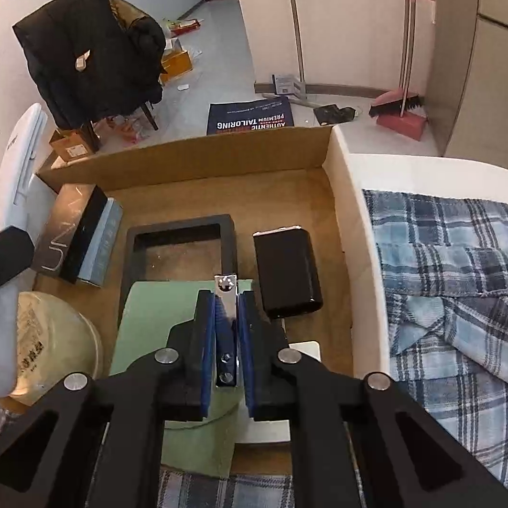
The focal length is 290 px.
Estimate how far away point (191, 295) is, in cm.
14.2
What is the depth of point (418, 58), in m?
1.003
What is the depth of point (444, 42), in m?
0.782
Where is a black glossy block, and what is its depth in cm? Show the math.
Location: (286, 269)
Edges: (278, 229), (295, 315)
Span in pixels = √((295 - 278)² + (315 - 229)²) = 88 px
Real span ≈ 4.4 cm
Depth = focal length × real span / span in pixels = 290 × 4.4 / 88 = 14.5 cm
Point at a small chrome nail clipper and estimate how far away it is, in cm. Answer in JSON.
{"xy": [226, 302], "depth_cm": 11.4}
